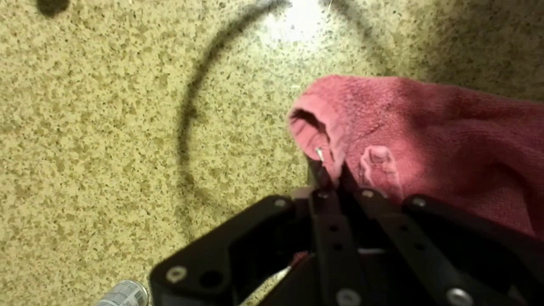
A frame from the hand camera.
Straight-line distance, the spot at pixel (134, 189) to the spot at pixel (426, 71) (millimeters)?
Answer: 251 millimeters
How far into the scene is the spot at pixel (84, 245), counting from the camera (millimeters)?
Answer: 283 millimeters
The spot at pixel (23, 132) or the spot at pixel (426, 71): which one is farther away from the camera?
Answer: the spot at pixel (23, 132)
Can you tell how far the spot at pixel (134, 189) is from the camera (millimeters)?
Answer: 269 millimeters
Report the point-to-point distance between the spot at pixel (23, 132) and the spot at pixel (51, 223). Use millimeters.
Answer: 85 millimeters
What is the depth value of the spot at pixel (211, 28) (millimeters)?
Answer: 242 millimeters
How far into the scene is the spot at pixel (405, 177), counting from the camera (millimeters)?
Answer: 180 millimeters
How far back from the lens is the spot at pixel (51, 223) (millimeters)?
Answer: 284 millimeters
